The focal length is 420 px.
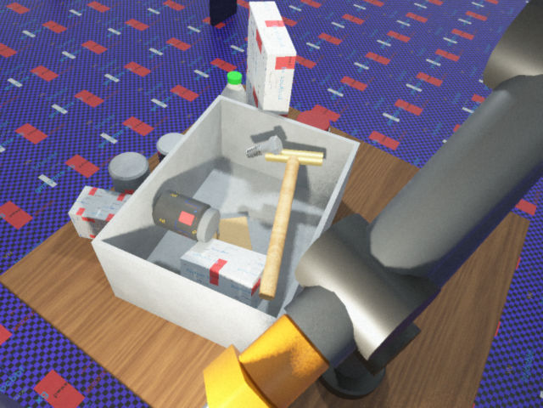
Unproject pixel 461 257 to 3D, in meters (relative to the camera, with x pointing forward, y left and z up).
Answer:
(0.430, -0.195, -0.055)

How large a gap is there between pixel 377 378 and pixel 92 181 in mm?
1532

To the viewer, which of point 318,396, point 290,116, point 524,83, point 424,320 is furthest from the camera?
point 290,116

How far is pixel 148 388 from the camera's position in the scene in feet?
2.138

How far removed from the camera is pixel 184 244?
818 mm

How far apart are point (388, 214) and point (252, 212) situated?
21.43 inches

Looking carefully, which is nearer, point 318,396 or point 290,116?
point 318,396

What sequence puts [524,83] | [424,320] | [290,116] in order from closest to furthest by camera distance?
[524,83]
[424,320]
[290,116]

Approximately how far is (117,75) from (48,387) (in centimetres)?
162.6

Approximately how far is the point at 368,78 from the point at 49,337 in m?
2.065

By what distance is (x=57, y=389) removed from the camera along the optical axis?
1.282 meters

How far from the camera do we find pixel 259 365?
343 mm

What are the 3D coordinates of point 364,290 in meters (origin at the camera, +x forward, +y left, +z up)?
(0.338, -0.075, -0.070)

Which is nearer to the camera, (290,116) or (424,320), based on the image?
(424,320)

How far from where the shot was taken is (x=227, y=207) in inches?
34.77

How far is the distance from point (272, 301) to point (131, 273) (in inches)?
10.15

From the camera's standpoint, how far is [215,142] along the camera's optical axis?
900 mm

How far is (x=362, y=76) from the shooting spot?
2471 millimetres

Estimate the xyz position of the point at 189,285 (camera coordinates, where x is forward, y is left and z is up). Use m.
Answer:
(0.581, 0.114, -0.113)

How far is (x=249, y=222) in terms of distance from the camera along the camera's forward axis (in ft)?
2.834

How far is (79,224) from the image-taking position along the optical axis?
0.779 metres

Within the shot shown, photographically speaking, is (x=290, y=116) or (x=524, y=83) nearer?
(x=524, y=83)

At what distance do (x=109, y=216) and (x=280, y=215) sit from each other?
0.311m
